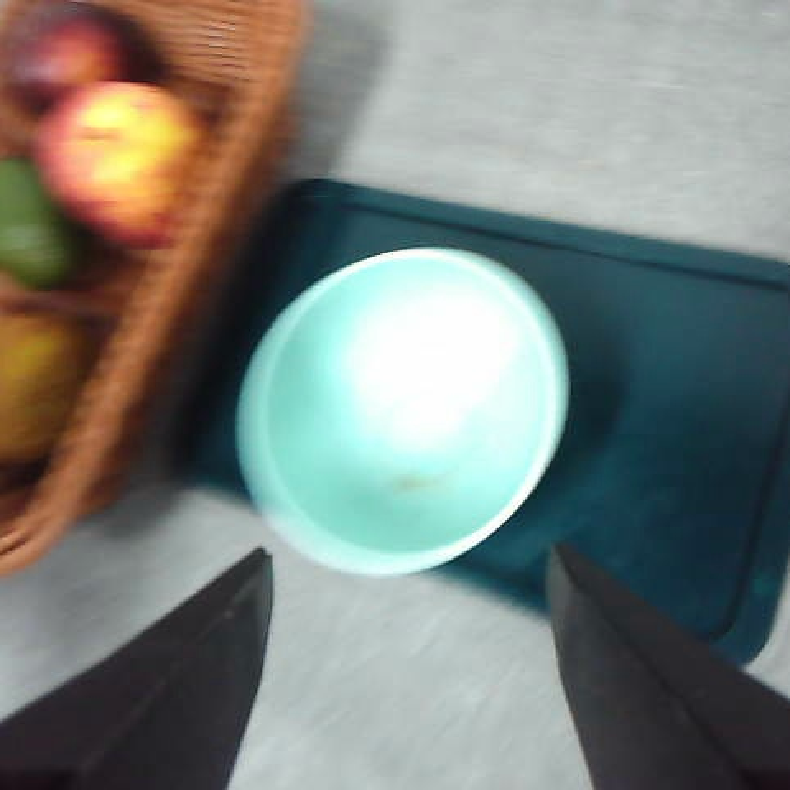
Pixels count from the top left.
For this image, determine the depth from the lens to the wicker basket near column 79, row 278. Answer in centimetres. 39.2 cm
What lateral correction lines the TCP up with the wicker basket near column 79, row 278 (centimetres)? Left by 17.2 cm
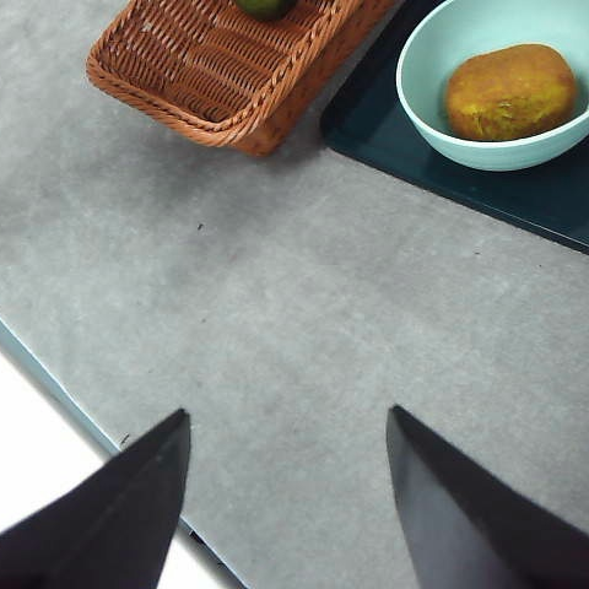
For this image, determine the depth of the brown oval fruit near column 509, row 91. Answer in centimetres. 30.1 cm
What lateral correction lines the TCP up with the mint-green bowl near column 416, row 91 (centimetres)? Right by 7.7 cm
